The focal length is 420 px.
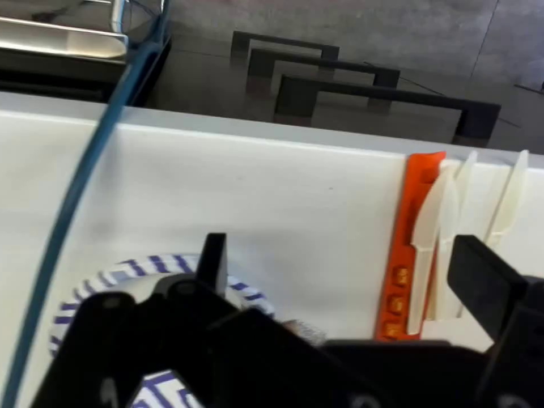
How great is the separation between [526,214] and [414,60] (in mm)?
1006

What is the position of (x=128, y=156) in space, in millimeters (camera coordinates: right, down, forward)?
(-89, -29, 255)

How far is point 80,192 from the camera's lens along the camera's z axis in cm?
23.0

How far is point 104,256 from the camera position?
28.3 centimetres

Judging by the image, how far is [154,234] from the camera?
28.1cm

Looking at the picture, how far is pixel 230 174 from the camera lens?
0.27 metres

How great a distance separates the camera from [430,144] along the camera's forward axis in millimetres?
315

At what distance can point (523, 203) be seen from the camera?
319mm

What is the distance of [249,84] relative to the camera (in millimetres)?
505

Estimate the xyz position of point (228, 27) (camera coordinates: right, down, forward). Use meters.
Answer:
(-0.114, -0.464, 1.090)

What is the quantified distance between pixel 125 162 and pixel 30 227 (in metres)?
0.08

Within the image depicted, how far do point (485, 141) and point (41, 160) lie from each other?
41.1 cm

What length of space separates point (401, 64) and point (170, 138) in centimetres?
110.9

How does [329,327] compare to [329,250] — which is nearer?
[329,250]

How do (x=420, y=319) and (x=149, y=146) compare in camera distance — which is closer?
(x=149, y=146)

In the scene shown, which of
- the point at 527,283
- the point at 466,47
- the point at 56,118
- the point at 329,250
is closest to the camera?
the point at 527,283

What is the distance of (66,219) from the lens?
22.7 cm

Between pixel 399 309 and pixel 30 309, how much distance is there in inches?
10.27

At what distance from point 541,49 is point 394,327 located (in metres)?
1.29

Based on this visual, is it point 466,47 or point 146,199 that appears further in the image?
point 466,47

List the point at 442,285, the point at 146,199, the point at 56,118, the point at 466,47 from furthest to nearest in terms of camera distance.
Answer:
the point at 466,47, the point at 442,285, the point at 146,199, the point at 56,118

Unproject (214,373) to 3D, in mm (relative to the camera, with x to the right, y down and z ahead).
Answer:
(-14, 40, 97)

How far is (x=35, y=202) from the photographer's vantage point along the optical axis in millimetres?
259
